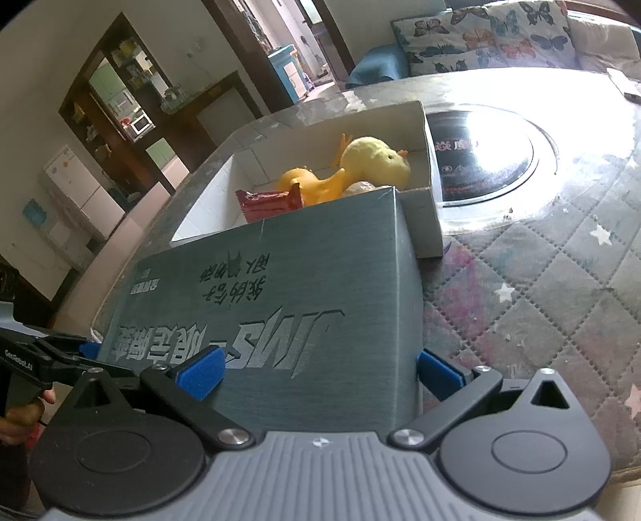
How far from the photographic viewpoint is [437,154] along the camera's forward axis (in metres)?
0.323

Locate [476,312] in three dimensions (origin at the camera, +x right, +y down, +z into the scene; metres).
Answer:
(0.110, 0.026, 0.189)

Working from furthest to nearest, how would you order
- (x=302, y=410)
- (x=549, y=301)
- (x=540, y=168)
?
(x=540, y=168) > (x=549, y=301) > (x=302, y=410)

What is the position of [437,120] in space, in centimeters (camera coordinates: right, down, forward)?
(17.3, -22.8, 37.4)

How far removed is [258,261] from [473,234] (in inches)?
7.08

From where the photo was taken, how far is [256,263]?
0.169m

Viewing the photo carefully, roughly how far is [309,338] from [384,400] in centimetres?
4.4

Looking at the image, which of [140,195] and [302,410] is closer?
[302,410]

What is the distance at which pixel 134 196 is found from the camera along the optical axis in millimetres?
3563

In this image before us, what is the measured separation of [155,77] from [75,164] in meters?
1.622

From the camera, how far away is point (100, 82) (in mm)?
2425

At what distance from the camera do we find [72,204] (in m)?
2.718

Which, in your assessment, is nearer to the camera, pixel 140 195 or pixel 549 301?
pixel 549 301

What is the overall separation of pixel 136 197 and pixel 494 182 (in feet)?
14.638

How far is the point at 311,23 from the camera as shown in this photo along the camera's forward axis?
2.049 meters

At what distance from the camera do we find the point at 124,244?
292.9 centimetres

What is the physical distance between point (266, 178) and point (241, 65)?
2241 mm

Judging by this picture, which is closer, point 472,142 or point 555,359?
point 555,359

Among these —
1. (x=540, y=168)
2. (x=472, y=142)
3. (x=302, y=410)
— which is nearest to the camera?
(x=302, y=410)

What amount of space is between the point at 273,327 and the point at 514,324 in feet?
0.514

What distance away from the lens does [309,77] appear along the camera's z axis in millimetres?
3226

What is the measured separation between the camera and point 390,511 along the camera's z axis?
0.036 metres

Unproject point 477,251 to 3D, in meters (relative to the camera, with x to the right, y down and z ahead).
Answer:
(0.128, -0.019, 0.219)
